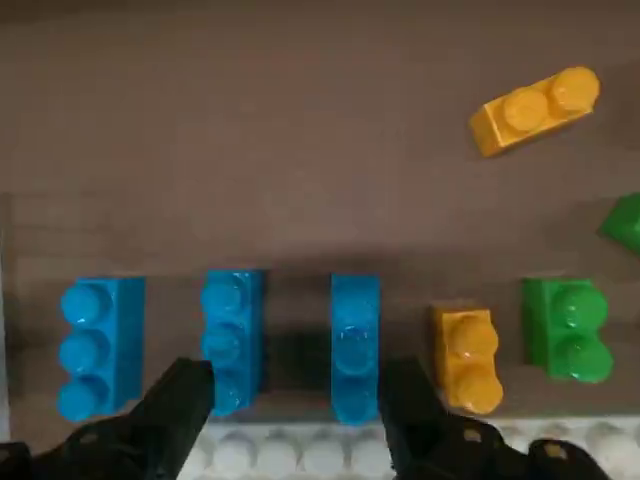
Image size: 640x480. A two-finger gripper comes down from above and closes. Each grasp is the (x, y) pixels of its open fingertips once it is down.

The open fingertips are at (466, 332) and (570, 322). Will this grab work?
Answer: No

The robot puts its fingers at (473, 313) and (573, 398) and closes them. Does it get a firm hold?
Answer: No

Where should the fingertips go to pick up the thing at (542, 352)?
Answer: [[556, 261], [568, 386]]

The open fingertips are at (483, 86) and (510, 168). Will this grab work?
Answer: Yes

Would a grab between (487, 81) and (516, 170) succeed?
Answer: Yes

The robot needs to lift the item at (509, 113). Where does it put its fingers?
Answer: [[513, 80], [542, 150]]

